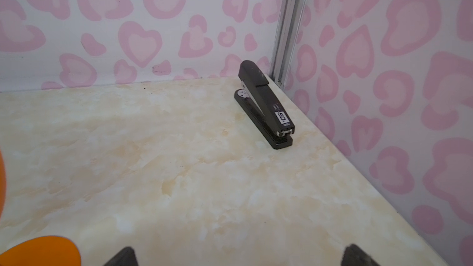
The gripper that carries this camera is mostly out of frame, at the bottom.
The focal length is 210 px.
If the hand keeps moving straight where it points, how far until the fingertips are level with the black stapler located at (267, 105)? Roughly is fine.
22 cm.
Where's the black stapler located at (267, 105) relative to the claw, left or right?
Right.
